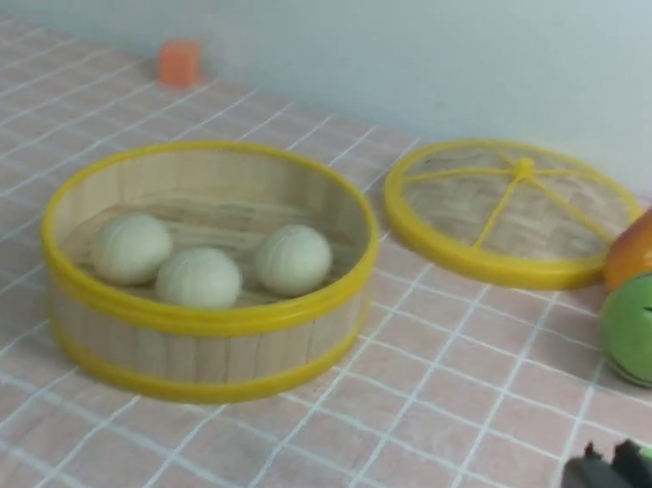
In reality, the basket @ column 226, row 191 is 0.190 m wide.
